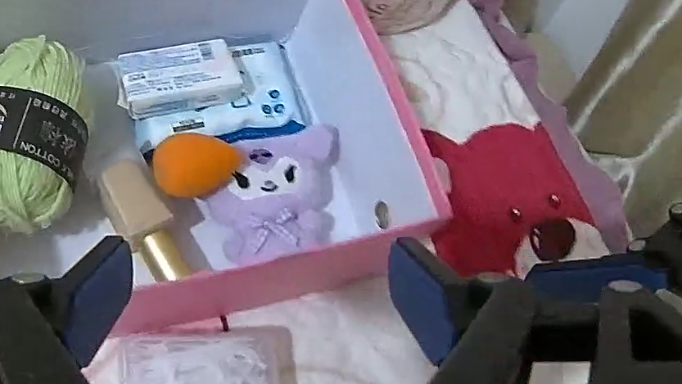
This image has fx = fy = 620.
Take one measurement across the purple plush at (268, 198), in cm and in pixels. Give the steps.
True span ≈ 8.3 cm
Edge pixels: (208, 212), (330, 184)
Span in the image = √((330 − 208)² + (212 − 184)²) = 125 px
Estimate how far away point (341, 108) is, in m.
0.416
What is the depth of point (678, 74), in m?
0.638
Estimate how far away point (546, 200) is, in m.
0.459
